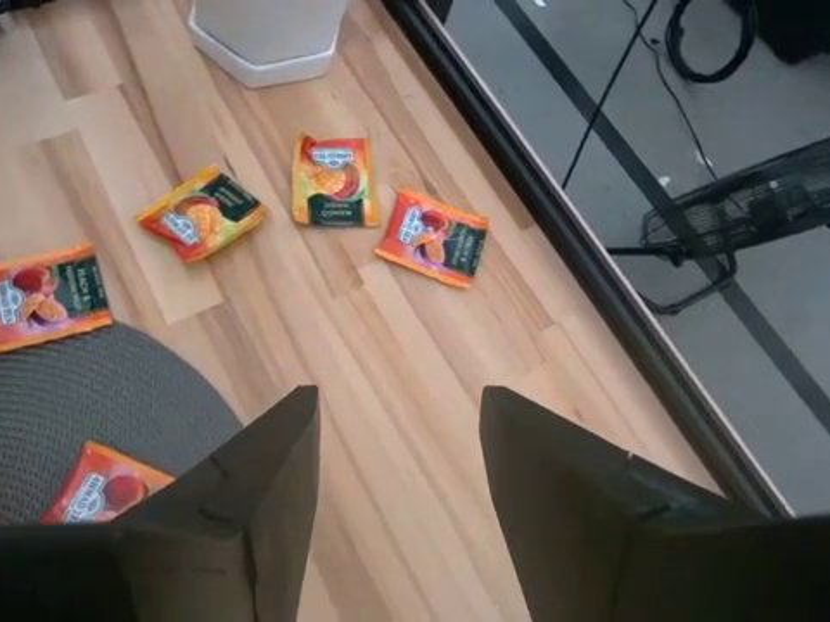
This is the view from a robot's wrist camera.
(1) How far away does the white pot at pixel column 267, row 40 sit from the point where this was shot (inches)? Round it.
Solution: The camera sees the white pot at pixel column 267, row 40 at a depth of 17 inches.
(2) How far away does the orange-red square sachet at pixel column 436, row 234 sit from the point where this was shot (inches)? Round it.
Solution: The camera sees the orange-red square sachet at pixel column 436, row 234 at a depth of 17 inches.
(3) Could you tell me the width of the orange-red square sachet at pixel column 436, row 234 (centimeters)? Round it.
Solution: The physical width of the orange-red square sachet at pixel column 436, row 234 comes out to 7 centimeters.
